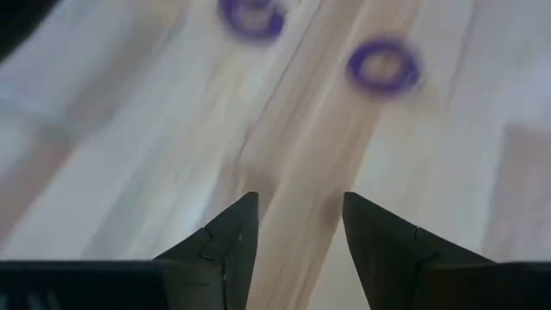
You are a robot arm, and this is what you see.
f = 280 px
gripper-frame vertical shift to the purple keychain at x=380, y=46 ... 63 millimeters up
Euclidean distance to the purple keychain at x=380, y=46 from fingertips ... 181 millimeters
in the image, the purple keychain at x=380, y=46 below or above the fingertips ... above
